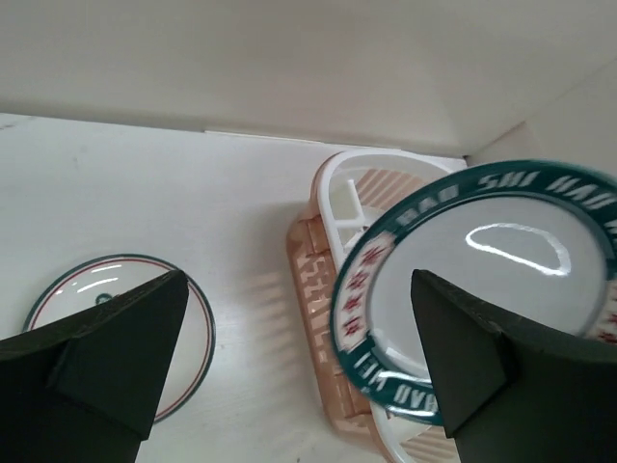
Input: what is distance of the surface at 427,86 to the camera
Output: 63.5cm
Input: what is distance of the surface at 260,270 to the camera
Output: 55.3cm
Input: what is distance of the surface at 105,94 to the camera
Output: 49.6cm
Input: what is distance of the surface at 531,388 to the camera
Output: 6.7cm
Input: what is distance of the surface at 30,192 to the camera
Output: 45.3cm
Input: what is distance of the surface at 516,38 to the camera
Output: 56.8cm
